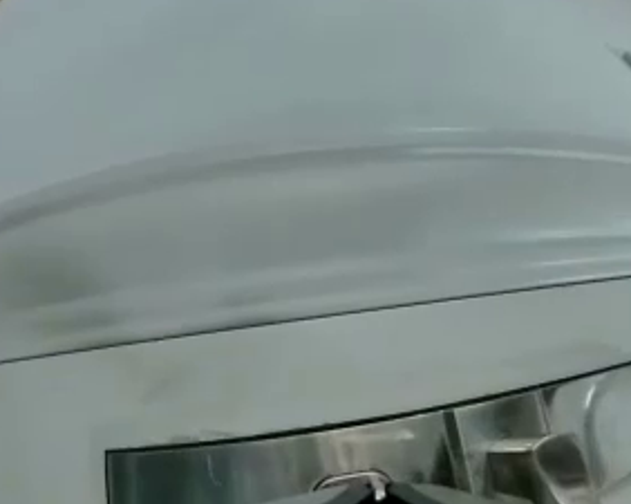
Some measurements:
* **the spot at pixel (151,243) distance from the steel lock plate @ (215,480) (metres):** 0.130
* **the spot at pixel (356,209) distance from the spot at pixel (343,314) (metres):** 0.061
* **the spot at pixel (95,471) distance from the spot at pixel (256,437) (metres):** 0.083
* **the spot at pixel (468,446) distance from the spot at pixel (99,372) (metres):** 0.183
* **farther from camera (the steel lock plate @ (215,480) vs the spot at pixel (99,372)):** spot at pixel (99,372)
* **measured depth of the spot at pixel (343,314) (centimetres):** 16.1
